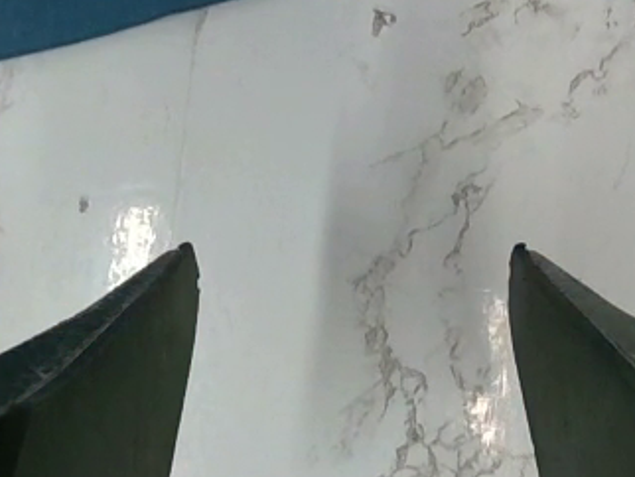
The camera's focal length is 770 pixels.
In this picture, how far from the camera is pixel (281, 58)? Maybe 22.4 centimeters.
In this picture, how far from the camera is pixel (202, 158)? Maybe 22.6 centimeters.
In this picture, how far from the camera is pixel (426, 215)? Maybe 22.2 centimeters.
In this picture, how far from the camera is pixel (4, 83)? Maybe 23.0 centimeters.
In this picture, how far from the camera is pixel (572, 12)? Maybe 21.7 centimeters.
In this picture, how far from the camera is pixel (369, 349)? Maybe 22.5 centimeters.
